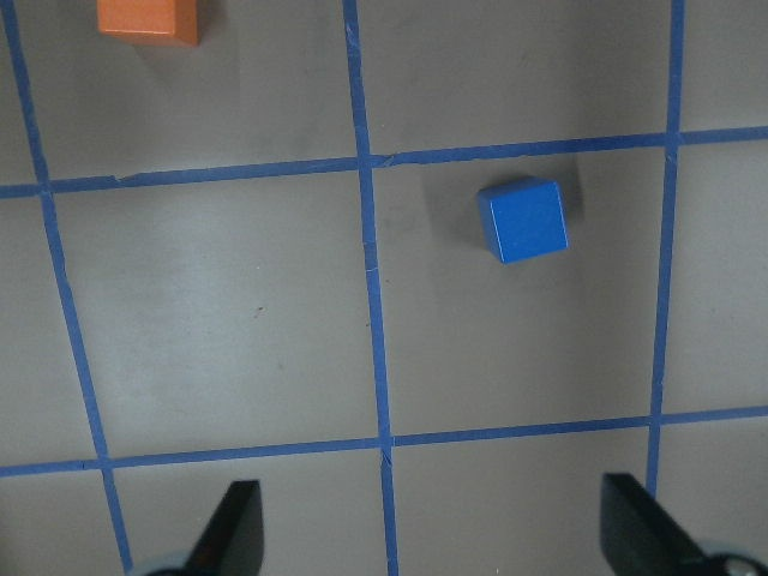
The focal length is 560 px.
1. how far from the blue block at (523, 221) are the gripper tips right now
About 0.267m.
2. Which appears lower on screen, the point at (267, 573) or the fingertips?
The point at (267, 573).
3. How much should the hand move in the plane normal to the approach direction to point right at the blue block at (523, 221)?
Right: 0.083m, then up: 0.078m.
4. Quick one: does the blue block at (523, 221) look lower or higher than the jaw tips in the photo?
Higher.
